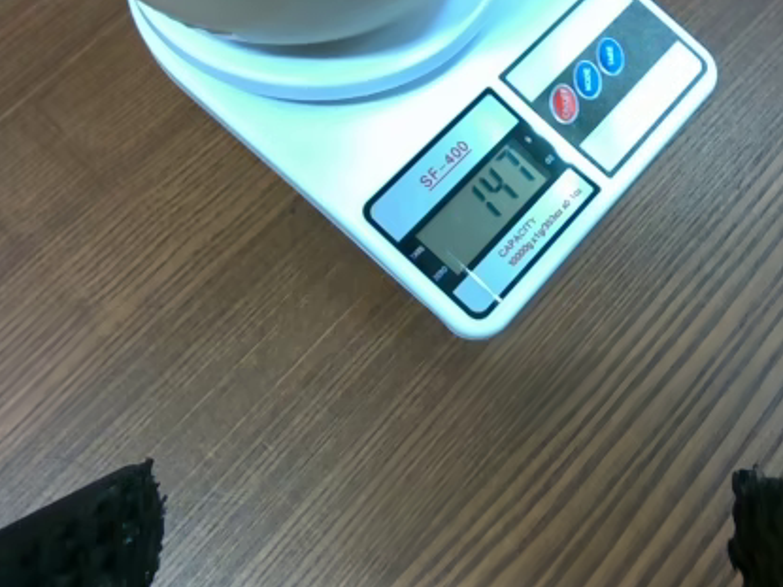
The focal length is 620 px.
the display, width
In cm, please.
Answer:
2.0
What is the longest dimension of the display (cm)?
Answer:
4.9
